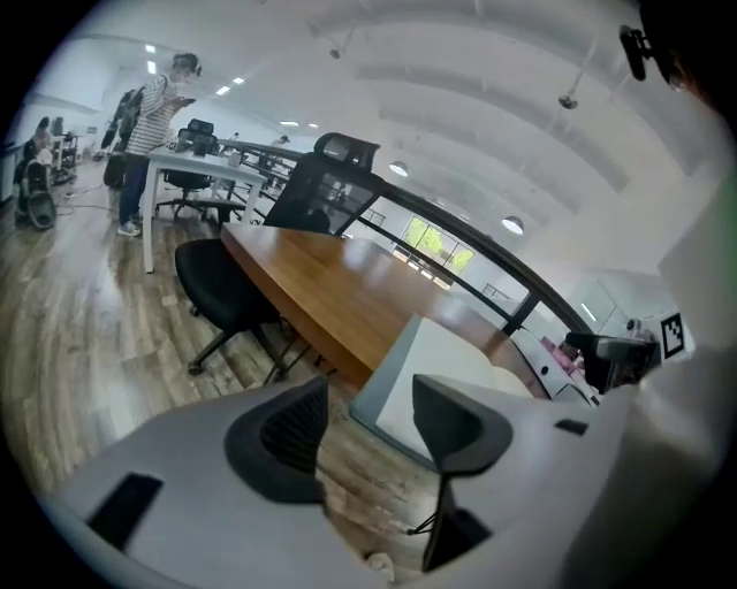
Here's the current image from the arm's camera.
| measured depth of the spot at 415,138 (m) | 3.57 |
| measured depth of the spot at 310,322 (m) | 0.16 |
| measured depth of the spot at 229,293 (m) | 0.46 |
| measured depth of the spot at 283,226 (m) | 0.76 |
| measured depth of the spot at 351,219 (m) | 0.71 |
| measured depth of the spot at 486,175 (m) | 3.37 |
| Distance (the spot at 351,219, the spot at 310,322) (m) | 0.65 |
